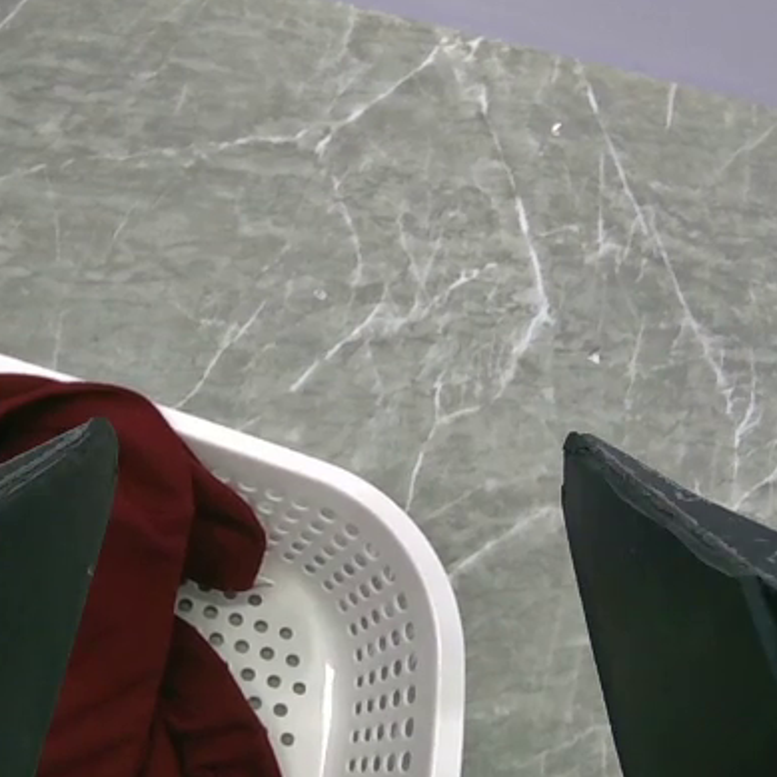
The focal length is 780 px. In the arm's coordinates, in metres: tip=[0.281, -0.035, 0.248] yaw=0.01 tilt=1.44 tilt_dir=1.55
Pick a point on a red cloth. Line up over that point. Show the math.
Red cloth: pixel (154, 744)
Going straight down, the gripper lands at: (213, 651)
Offset right in the picture ≈ -0.017 m
Offset up in the picture ≈ -0.036 m
Picture right, in the arm's axes = (cos(yaw), sin(yaw)) = (cos(0.01), sin(0.01)) = (1.000, 0.010)
Picture up, in the arm's axes = (-sin(yaw), cos(yaw)) = (-0.010, 1.000)
Move = offset right × picture right + offset up × picture up = -0.017 × (1.000, 0.010) + (-0.036) × (-0.010, 1.000) = (-0.017, -0.036) m
Target = tip + move = (0.281, -0.035) + (-0.017, -0.036) = (0.264, -0.071) m
Length of the move = √((-0.017)² + (-0.036)²) = 0.040 m
Lined up already (within 0.02 m)? 0.040 ≥ 0.02, so no
